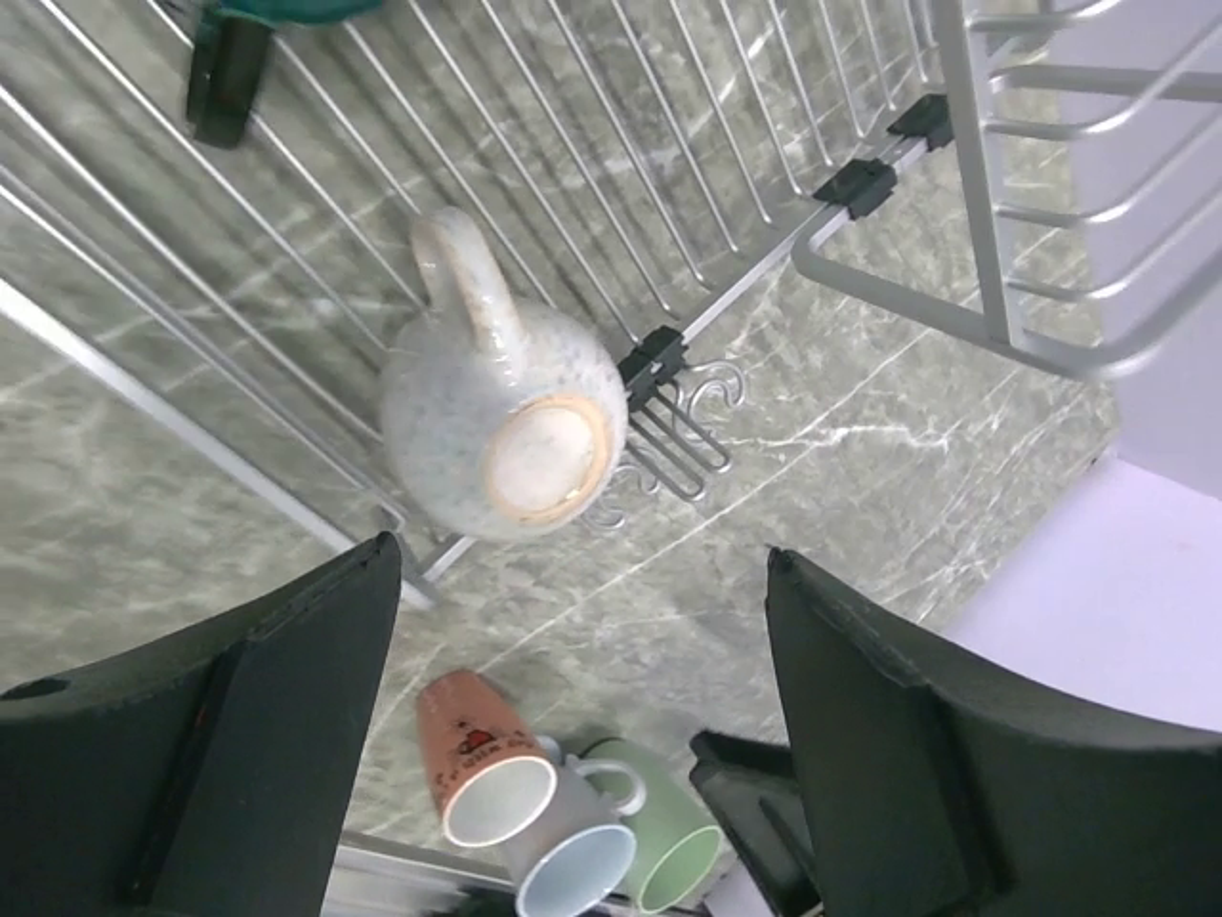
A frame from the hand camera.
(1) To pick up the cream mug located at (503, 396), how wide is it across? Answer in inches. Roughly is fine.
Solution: 4in
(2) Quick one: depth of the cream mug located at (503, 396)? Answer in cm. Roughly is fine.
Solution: 26cm
